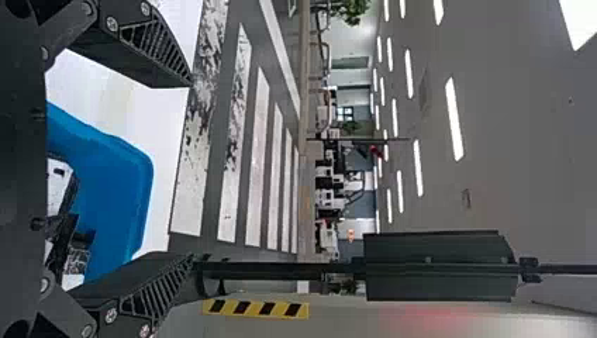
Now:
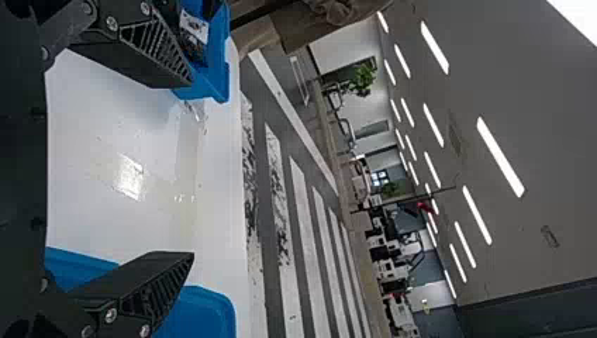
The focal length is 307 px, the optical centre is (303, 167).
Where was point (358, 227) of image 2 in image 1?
[310, 154]
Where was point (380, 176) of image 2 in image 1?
[346, 112]
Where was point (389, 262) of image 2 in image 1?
[330, 192]
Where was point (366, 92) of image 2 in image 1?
[356, 21]
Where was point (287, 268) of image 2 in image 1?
[232, 174]
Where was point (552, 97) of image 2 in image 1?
[517, 76]
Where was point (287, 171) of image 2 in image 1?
[253, 81]
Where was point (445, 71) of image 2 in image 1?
[437, 20]
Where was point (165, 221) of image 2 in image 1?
[99, 80]
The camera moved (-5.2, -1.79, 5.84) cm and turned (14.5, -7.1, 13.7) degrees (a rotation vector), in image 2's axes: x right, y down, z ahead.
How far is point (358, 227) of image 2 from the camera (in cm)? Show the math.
In image 1: (310, 154)
Lens distortion: small
With the camera's turn undone = (310, 154) rotated by (-14.5, 7.1, -13.7) degrees = (355, 226)
Shift in x = 355 - 358 = -3 px, too small to triangulate
Estimated depth ≈ 705.8 cm
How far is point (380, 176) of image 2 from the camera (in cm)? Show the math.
In image 1: (346, 112)
Lens distortion: small
With the camera's turn undone = (346, 112) rotated by (-14.5, 7.1, -13.7) degrees = (379, 176)
Shift in x = 379 - 380 = -1 px, too small to triangulate
Estimated depth ≈ 1107.1 cm
